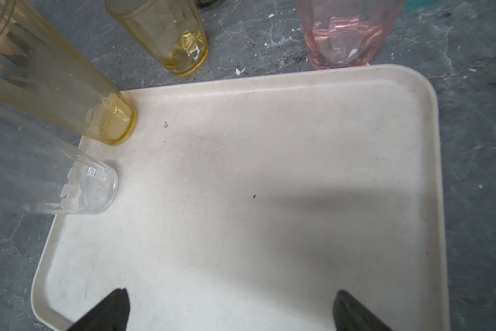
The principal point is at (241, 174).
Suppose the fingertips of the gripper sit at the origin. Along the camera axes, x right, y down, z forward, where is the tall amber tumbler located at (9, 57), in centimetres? [-16.4, -13.6, 6.3]
